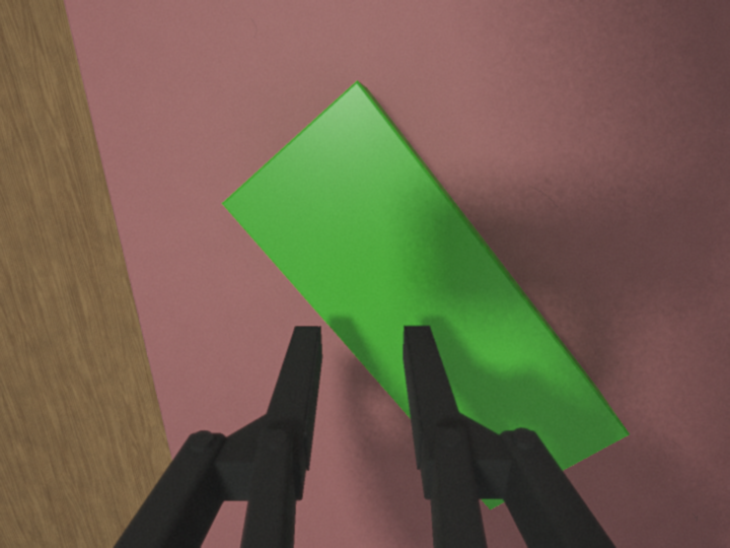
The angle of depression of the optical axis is 72°.
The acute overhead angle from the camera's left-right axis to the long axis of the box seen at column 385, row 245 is 50°.
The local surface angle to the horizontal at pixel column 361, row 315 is 0°.
